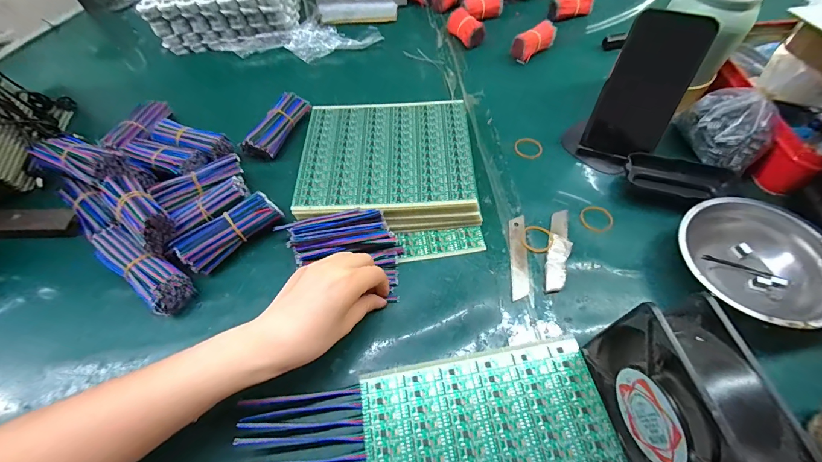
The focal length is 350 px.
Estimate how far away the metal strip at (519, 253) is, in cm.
36.2
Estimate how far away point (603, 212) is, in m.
0.375
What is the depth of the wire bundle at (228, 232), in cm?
36.9
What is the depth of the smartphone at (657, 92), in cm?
37.7
